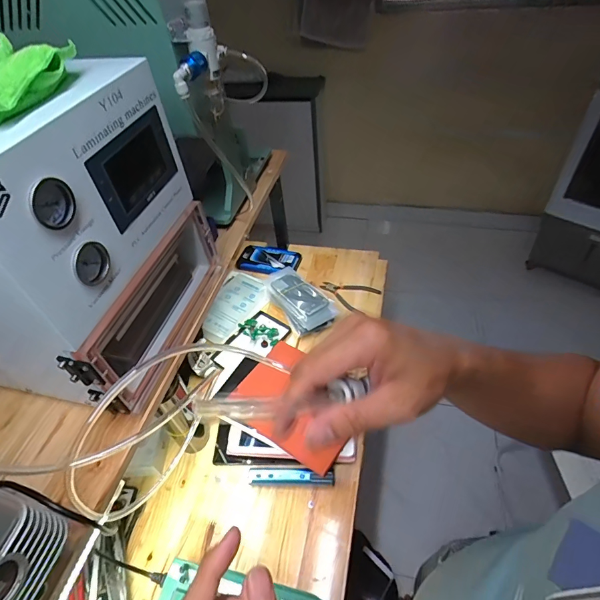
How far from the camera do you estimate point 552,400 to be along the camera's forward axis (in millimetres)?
329

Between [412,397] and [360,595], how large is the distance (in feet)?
3.758

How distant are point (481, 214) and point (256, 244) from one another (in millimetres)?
1325

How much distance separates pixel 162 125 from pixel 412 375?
412 mm

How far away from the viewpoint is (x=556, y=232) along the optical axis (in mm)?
1397

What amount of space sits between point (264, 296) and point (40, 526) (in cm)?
69.4

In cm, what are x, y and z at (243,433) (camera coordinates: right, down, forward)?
(-10.7, 25.2, 74.1)

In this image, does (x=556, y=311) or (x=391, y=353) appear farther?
(x=556, y=311)

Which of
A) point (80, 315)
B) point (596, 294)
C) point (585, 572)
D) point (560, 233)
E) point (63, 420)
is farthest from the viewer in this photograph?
point (596, 294)

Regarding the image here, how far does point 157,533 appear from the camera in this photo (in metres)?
0.669

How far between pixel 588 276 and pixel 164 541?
169.5 centimetres

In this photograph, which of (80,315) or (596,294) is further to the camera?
(596,294)

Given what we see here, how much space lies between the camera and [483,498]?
4.169 ft

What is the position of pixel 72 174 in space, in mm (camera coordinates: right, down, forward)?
(-207, -114, 356)

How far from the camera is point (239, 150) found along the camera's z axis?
74.2 cm

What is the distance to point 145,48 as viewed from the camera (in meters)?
0.501

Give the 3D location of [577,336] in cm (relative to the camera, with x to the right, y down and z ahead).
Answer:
(116.2, 15.2, 163.8)

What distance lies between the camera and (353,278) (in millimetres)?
1012

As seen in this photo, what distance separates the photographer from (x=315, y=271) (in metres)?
1.048

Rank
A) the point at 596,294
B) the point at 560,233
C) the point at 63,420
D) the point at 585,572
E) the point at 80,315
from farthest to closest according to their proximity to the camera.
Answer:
the point at 596,294 → the point at 560,233 → the point at 63,420 → the point at 80,315 → the point at 585,572

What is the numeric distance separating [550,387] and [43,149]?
470 mm

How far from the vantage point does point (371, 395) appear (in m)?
0.239

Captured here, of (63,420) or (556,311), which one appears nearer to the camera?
(63,420)
